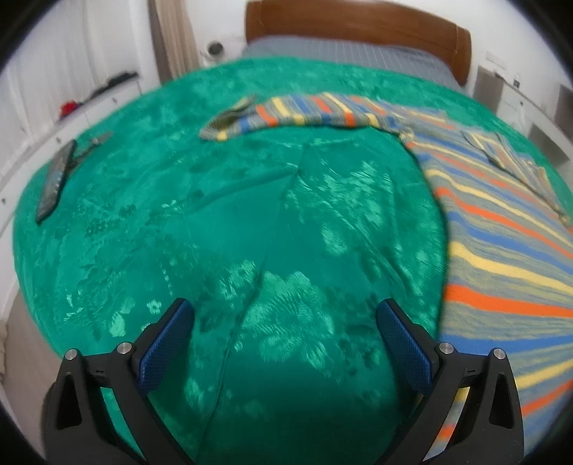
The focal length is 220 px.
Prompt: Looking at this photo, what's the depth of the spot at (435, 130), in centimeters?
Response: 22.9 cm.

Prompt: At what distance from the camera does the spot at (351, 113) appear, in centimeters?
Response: 22.4 cm.

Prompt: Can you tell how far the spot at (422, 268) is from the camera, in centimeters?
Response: 10.7 cm.

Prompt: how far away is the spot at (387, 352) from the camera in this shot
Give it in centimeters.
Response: 8.7 cm.

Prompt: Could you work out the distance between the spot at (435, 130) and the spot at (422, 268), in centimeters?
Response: 24.7 cm.

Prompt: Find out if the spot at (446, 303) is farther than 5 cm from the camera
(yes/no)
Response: Yes.

